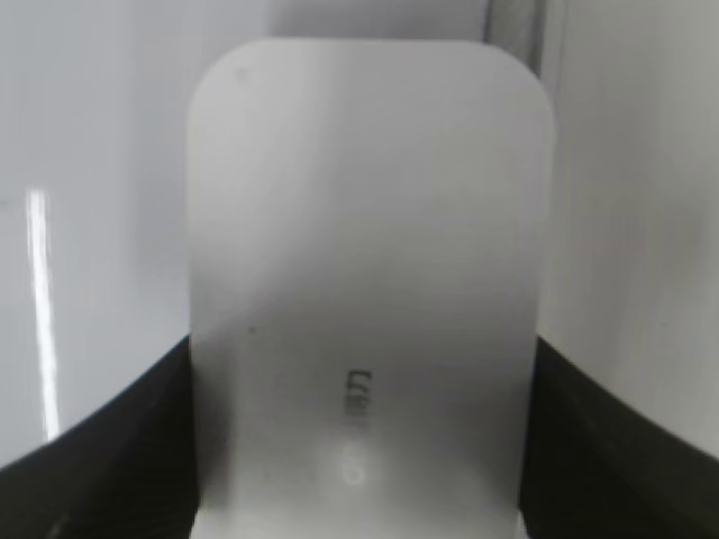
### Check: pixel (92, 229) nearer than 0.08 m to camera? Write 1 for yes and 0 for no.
0

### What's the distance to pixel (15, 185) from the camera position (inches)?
6.0

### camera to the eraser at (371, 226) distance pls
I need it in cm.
9.0

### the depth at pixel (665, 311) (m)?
0.153

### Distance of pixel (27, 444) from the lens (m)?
0.166

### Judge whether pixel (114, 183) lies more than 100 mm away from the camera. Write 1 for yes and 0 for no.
1

